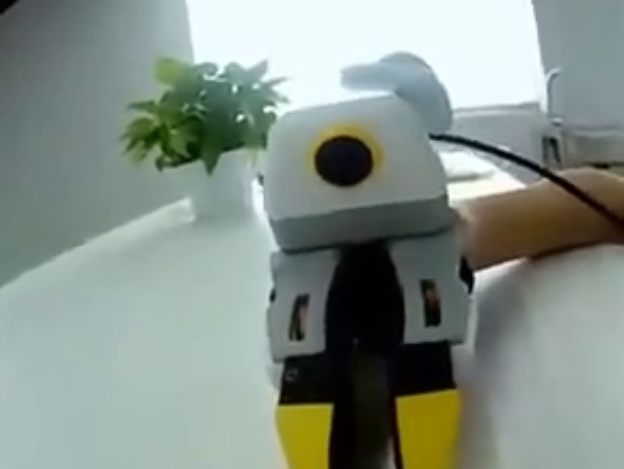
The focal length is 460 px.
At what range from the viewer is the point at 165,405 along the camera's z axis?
9.19 inches

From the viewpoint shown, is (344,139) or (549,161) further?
(549,161)

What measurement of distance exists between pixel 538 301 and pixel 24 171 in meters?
3.174

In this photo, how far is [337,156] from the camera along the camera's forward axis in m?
0.176

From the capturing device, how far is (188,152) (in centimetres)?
88.5

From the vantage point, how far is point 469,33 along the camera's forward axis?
2100mm

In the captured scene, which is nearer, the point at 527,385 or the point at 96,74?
the point at 527,385

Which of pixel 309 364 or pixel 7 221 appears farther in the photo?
pixel 7 221

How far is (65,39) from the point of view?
2400 mm

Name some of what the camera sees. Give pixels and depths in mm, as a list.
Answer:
- potted plant [210,126]: 901 mm

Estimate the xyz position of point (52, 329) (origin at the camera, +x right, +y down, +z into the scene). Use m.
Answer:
(-0.286, 0.088, 0.437)

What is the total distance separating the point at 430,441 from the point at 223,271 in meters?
0.390

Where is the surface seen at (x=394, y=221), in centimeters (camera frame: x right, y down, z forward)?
(3.4, -0.6, 18.8)

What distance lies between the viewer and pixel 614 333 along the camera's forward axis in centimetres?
20.8

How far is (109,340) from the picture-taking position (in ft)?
1.186

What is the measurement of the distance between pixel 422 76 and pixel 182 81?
85.7 cm

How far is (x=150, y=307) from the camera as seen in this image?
0.421 metres

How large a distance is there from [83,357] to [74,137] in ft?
8.681
